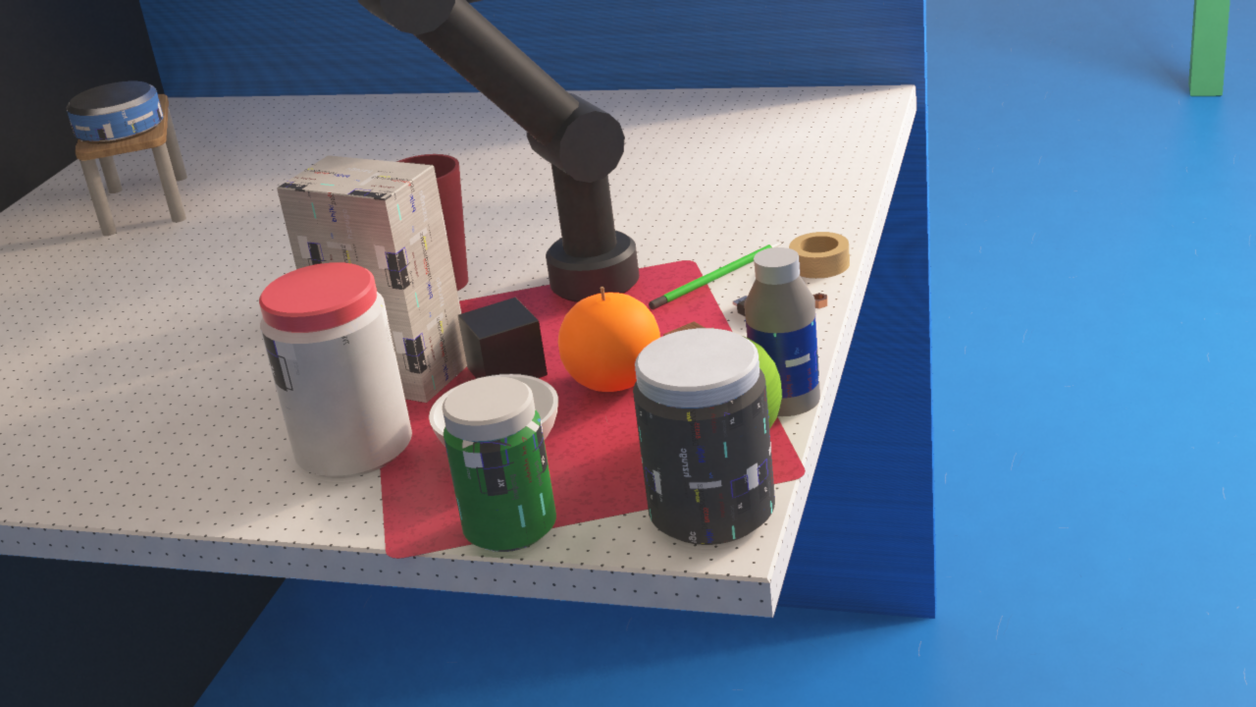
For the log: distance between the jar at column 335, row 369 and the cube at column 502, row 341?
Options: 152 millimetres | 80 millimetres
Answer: 152 millimetres
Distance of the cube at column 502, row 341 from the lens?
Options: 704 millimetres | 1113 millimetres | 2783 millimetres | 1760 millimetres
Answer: 1113 millimetres
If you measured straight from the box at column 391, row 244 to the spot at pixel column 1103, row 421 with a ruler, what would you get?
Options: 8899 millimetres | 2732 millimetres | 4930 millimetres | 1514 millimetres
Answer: 1514 millimetres
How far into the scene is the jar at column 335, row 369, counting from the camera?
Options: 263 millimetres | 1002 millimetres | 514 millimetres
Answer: 1002 millimetres
